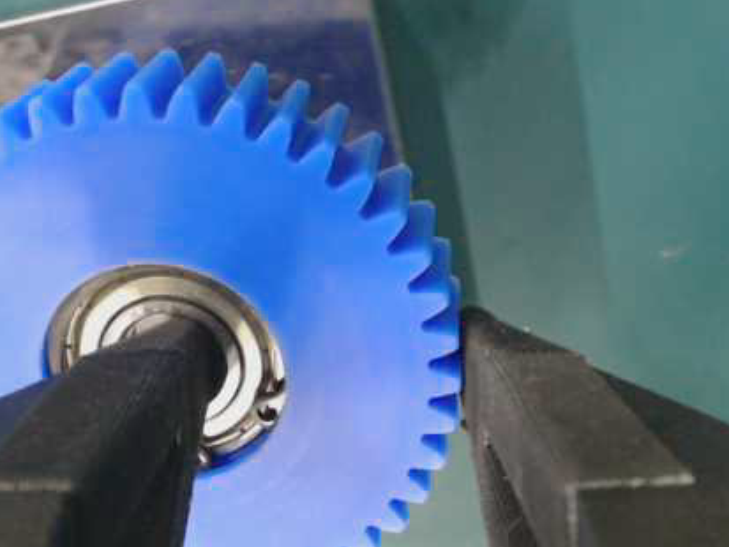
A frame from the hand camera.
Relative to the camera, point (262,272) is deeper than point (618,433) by 50 mm.
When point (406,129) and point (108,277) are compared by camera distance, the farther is point (406,129).
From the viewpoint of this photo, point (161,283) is 158 mm away.
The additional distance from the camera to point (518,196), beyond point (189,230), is 96 mm.
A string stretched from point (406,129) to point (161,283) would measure 97 mm.
